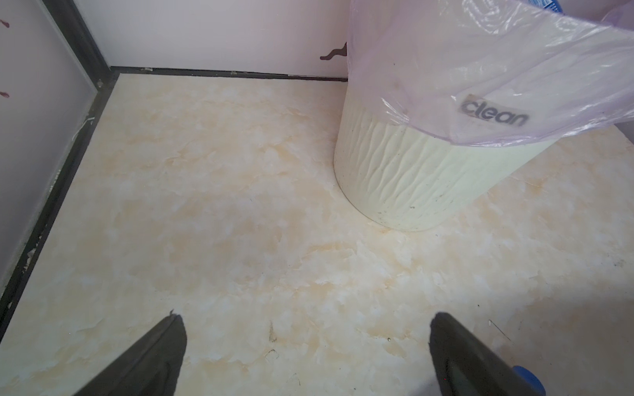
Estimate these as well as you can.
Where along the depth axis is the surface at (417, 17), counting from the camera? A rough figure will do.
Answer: 18 centimetres
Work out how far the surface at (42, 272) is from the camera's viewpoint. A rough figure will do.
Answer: 31 centimetres
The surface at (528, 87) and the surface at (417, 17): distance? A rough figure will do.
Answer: 9 centimetres
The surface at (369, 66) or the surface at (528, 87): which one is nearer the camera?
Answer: the surface at (528, 87)
